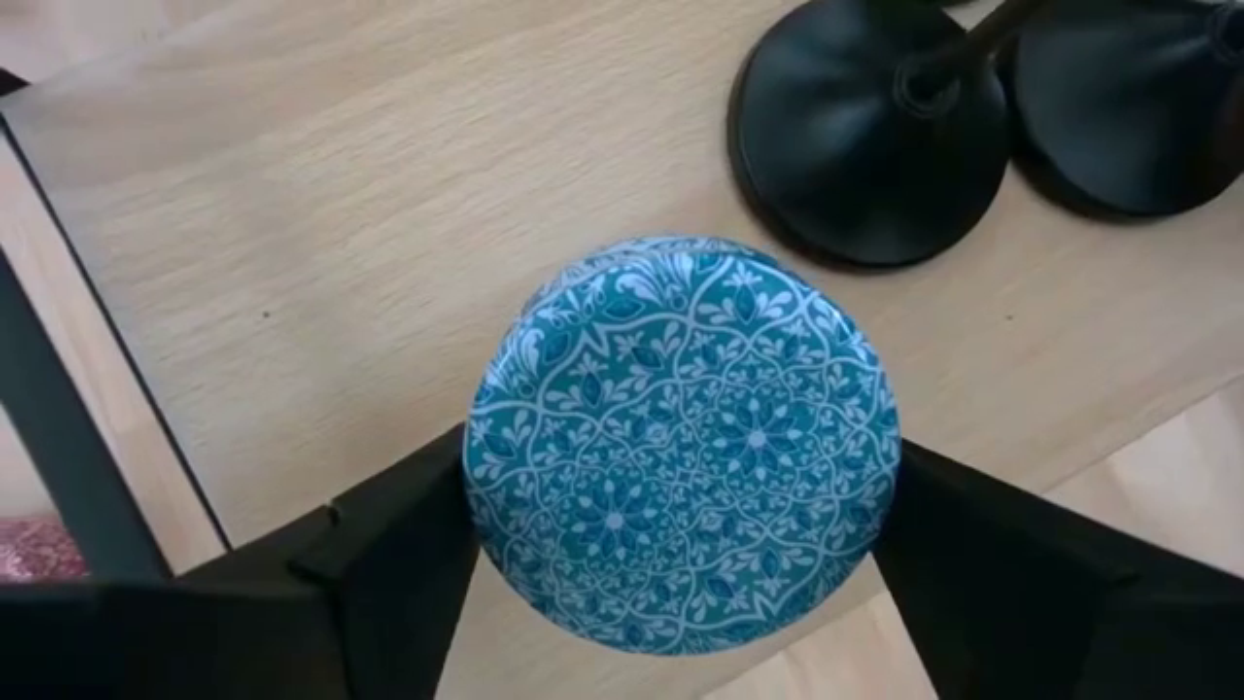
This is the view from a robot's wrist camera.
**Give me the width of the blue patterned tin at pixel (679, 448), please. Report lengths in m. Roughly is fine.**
Close to 0.06 metres.

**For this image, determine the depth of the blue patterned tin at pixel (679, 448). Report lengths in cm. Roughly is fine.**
8 centimetres.

